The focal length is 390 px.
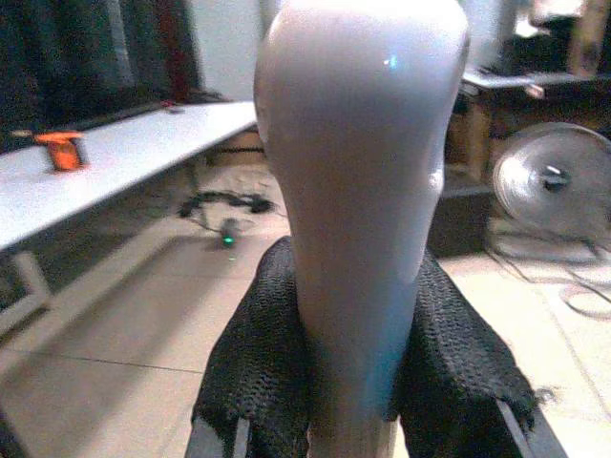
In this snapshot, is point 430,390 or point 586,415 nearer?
point 430,390

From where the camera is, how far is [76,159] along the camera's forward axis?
85.3cm

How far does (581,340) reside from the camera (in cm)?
105.9

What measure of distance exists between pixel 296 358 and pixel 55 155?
3.174 ft

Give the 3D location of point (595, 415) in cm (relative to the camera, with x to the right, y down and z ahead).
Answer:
(65.7, 42.4, 88.7)

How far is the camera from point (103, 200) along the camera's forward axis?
2.177ft

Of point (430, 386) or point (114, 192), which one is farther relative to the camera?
point (114, 192)

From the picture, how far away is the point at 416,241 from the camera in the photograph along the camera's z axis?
0.055 meters

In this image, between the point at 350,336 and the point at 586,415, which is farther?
the point at 586,415

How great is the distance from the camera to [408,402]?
66 millimetres

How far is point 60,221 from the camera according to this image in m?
0.584

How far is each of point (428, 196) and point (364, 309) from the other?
19 mm

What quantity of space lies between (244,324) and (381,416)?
30mm

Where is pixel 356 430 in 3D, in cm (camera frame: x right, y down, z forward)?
(0.9, 3.6, 6.9)

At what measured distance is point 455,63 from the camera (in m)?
0.059

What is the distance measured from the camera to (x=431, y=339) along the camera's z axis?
0.198 ft

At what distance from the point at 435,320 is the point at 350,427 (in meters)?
0.025

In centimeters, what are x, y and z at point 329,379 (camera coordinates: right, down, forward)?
(0.4, 2.5, 6.4)

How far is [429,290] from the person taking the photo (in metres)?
0.066

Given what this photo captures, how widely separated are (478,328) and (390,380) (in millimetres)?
16

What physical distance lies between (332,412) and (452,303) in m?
0.028
